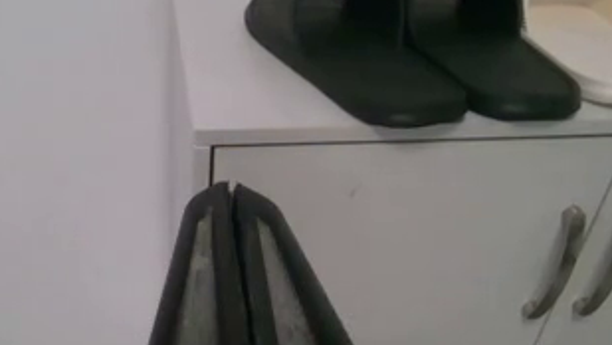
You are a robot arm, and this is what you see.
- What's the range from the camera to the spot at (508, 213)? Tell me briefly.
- From the lens, the spot at (508, 213) is about 41.4 centimeters away.
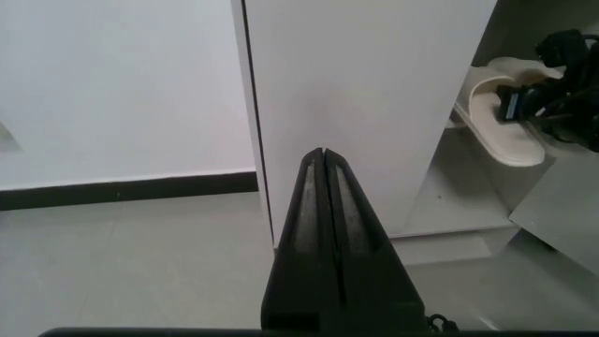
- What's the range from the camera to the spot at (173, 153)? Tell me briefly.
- From the lens, the spot at (173, 153) is about 67.4 centimeters away.
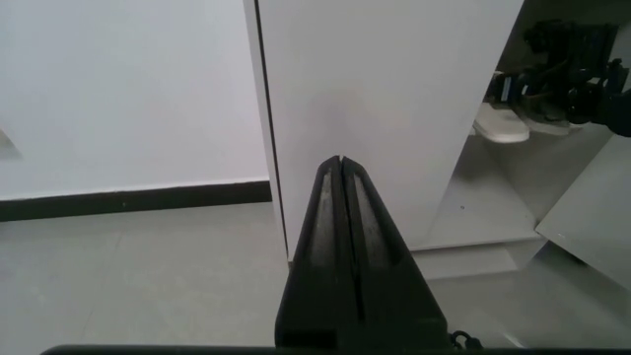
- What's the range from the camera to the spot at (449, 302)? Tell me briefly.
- From the lens, the spot at (449, 302) is about 62.6 centimeters away.
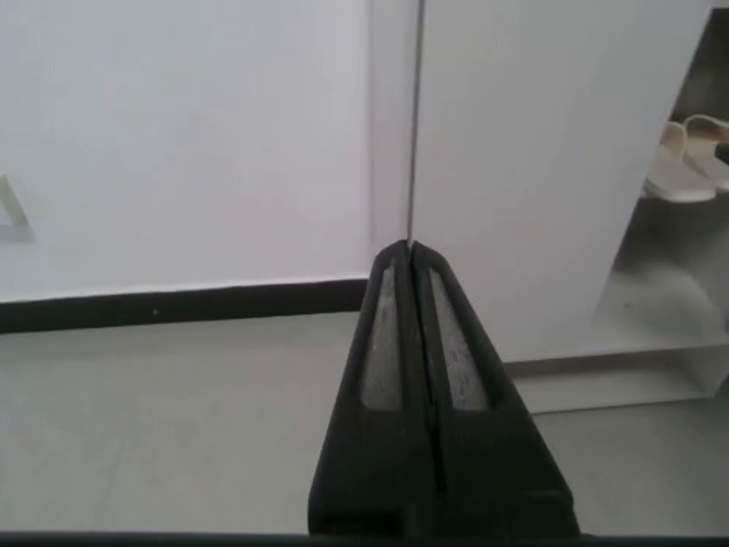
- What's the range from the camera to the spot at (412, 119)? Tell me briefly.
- From the lens, the spot at (412, 119) is about 41.8 centimeters away.
